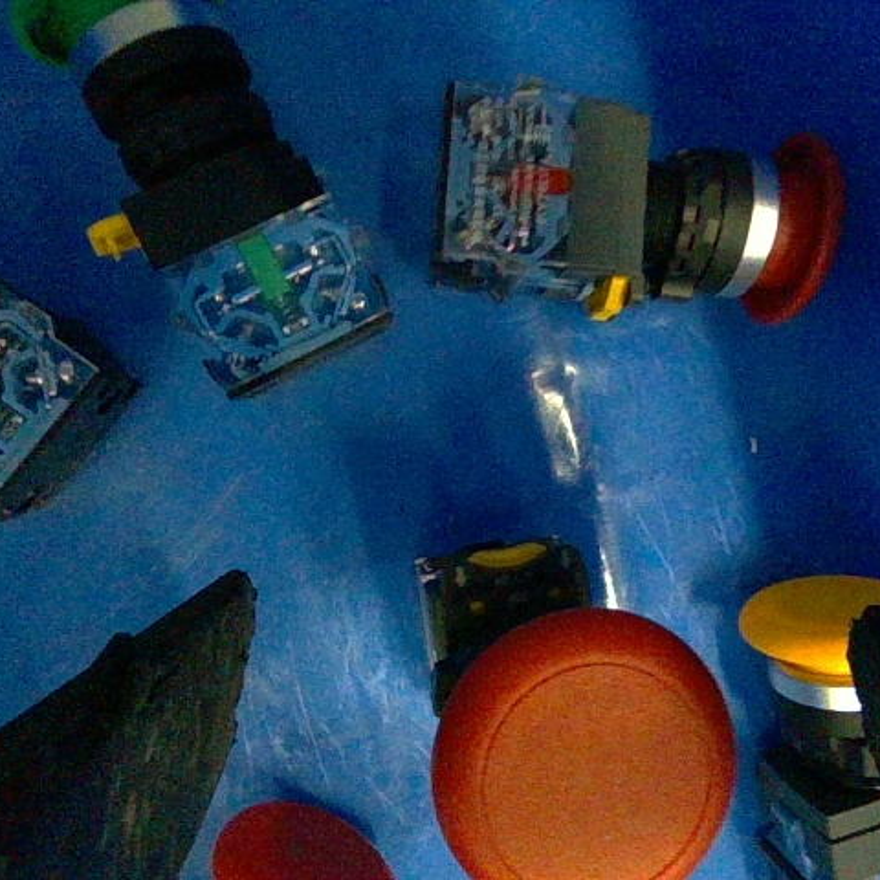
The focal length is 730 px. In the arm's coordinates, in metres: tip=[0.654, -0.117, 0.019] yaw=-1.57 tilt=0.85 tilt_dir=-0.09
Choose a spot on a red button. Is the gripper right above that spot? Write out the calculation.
Red button: pixel (582, 748)
Where the gripper would land: (548, 602)
Gap right in the picture ≈ 0.002 m
Gap up in the picture ≈ -0.018 m
Picture right, in the arm's axes = (cos(yaw), sin(yaw)) = (cos(-1.57), sin(-1.57)) = (0.001, -1.000)
Picture up, in the arm's axes = (-sin(yaw), cos(yaw)) = (1.000, 0.001)
Move = gap right × picture right + gap up × picture up = 0.002 × (0.001, -1.000) + (-0.018) × (1.000, 0.001) = (-0.018, -0.002) m
Target = tip + move = (0.654, -0.117) + (-0.018, -0.002) = (0.636, -0.119) m
Length of the move = √((-0.018)² + (-0.002)²) = 0.018 m
Lined up (within 0.02 m)? 0.018 < 0.02, so yes
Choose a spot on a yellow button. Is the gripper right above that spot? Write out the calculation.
Yellow button: pixel (835, 633)
Where the gripper would land: (548, 602)
Gap right in the picture ≈ 0.065 m
Gap up in the picture ≈ -0.001 m
Picture right, in the arm's axes = (cos(yaw), sin(yaw)) = (cos(-1.57), sin(-1.57)) = (0.001, -1.000)
Picture up, in the arm's axes = (-sin(yaw), cos(yaw)) = (1.000, 0.001)
Move = gap right × picture right + gap up × picture up = 0.065 × (0.001, -1.000) + (-0.001) × (1.000, 0.001) = (-0.001, -0.065) m
Target = tip + move = (0.654, -0.117) + (-0.001, -0.065) = (0.653, -0.182) m
Length of the move = √((-0.001)² + (-0.065)²) = 0.065 m
Lined up (within 0.02 m)? 0.065 ≥ 0.02, so no
